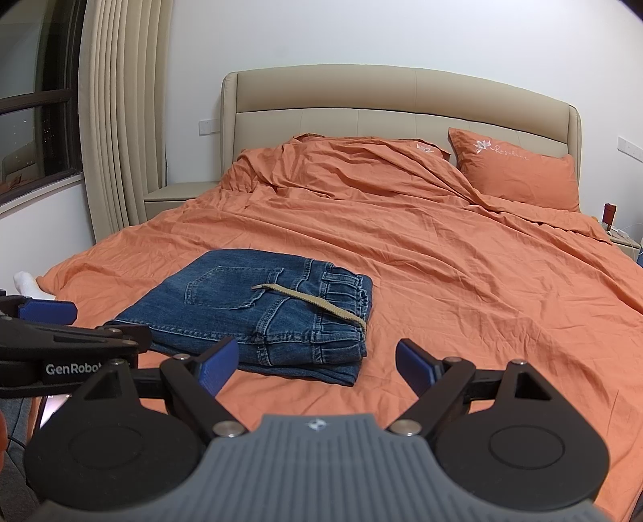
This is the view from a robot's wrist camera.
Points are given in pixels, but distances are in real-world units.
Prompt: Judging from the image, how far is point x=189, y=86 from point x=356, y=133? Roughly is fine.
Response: 110 centimetres.

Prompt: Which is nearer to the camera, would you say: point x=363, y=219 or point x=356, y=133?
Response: Point x=363, y=219.

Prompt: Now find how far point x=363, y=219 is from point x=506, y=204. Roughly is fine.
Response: 62 centimetres.

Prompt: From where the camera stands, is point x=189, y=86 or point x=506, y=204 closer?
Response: Point x=506, y=204.

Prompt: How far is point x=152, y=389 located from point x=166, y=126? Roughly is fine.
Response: 204 centimetres.

